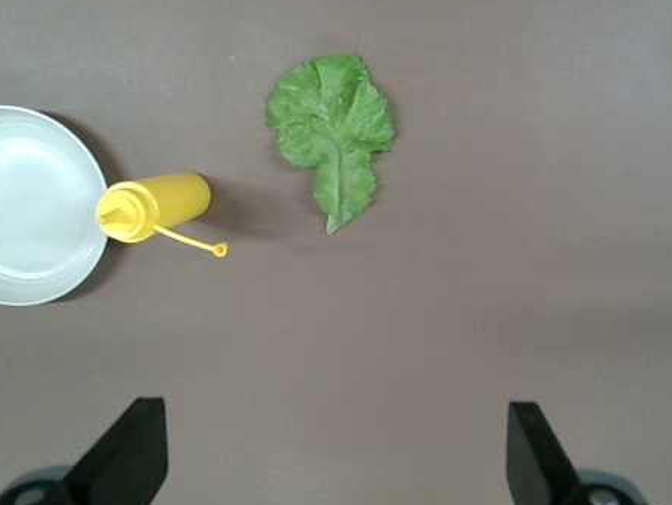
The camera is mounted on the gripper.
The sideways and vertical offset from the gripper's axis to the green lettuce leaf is 36 millimetres to the left and 95 millimetres up.
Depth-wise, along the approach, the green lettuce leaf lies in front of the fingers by 412 millimetres.
